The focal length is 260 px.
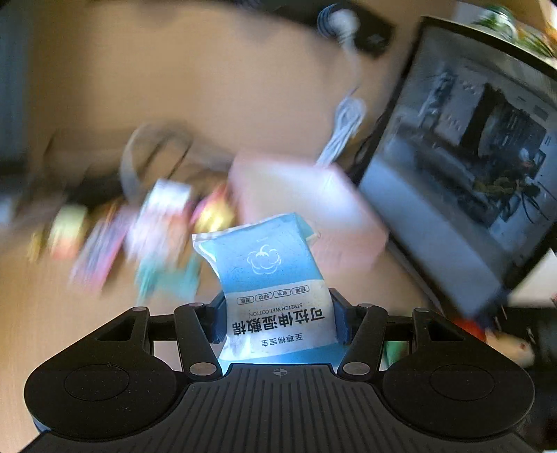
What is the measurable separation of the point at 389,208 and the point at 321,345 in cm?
38.3

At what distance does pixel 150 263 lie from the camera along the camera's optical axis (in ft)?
0.837

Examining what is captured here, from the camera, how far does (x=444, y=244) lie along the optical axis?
34.0cm

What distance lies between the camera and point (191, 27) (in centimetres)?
26.4

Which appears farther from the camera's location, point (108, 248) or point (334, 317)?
point (108, 248)

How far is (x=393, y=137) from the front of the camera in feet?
1.510

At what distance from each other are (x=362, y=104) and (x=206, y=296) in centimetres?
40.7

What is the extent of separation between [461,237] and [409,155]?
199 millimetres

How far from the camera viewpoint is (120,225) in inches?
10.99

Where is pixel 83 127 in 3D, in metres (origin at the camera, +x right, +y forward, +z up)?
(-0.296, 0.284, 0.155)

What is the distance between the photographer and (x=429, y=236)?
0.364 meters

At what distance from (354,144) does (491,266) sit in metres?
0.355

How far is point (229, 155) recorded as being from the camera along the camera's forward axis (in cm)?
43.7

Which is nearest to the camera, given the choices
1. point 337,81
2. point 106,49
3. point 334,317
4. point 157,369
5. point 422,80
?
point 157,369

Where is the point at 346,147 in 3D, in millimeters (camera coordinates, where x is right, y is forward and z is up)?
(135, 500, 168)

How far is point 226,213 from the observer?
1.093ft

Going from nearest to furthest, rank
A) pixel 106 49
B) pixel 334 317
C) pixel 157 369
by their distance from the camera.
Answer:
pixel 157 369, pixel 334 317, pixel 106 49

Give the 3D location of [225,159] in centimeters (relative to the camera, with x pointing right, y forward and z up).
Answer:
(-9.4, 42.5, 12.0)

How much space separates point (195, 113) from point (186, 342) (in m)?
0.376

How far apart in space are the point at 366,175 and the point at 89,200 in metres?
0.472

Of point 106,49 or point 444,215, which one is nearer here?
point 106,49

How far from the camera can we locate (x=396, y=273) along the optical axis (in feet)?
1.333
